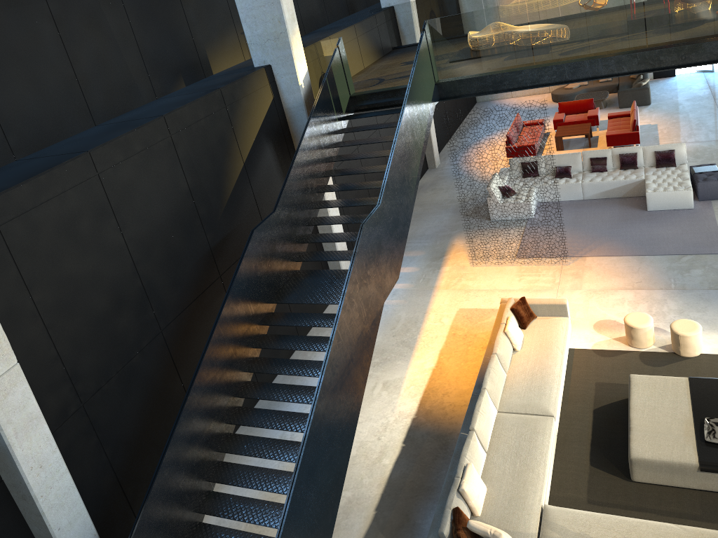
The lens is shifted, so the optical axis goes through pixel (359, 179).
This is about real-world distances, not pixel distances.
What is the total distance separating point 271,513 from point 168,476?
124 centimetres

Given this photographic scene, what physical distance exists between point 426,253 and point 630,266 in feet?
13.6

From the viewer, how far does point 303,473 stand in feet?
20.6

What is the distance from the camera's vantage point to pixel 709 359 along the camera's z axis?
8500 millimetres

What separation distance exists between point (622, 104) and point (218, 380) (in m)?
16.1

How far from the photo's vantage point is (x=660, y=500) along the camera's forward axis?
22.1 feet

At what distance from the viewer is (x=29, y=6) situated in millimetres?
8271

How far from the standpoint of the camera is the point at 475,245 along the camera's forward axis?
43.4ft

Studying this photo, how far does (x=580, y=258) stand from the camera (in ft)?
38.5

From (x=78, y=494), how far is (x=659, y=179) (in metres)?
11.9

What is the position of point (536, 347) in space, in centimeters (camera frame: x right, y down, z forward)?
(260, 247, 900)

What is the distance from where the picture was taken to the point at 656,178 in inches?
520

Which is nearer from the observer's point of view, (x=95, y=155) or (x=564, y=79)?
(x=95, y=155)

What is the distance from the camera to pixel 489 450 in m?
7.46

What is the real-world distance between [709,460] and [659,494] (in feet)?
2.20

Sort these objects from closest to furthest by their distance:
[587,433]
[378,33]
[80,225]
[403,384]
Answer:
[80,225] → [587,433] → [403,384] → [378,33]

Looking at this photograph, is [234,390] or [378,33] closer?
[234,390]

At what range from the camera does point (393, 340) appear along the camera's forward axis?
35.1 feet

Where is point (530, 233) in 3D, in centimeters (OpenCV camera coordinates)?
(331, 105, 1188)

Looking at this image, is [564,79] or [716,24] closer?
[564,79]

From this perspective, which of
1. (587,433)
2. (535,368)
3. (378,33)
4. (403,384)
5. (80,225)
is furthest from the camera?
(378,33)

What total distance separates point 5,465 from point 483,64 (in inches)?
617

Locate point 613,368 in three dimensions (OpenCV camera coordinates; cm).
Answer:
(363, 270, 877)
